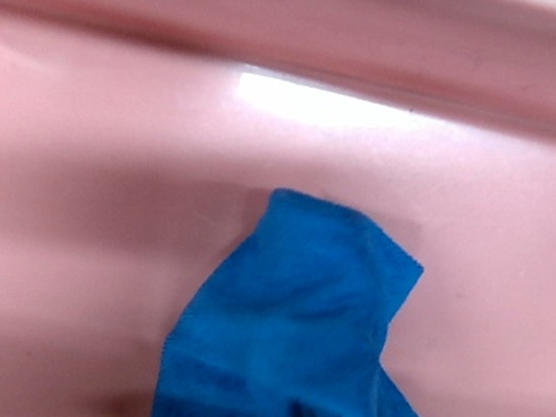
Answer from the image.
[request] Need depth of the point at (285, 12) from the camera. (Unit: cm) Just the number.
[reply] 13.2
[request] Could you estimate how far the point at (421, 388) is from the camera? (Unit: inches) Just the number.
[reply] 7.7
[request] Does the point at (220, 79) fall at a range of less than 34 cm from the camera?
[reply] Yes.
